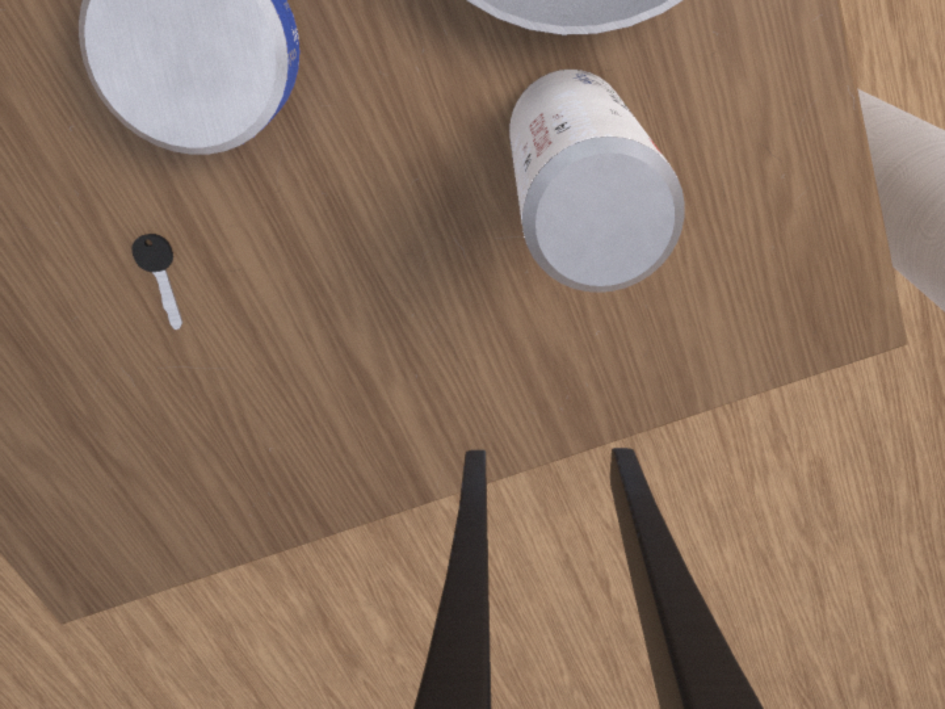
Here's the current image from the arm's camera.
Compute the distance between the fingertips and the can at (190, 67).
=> About 11.3 inches.
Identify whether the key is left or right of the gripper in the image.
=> Left.
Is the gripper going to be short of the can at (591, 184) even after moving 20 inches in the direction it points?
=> No.
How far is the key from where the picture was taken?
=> About 16.8 inches.
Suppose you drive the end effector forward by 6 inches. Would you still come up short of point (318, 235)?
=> Yes.
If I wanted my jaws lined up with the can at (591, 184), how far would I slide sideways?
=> Right 1.0 inches.
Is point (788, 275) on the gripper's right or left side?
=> Right.
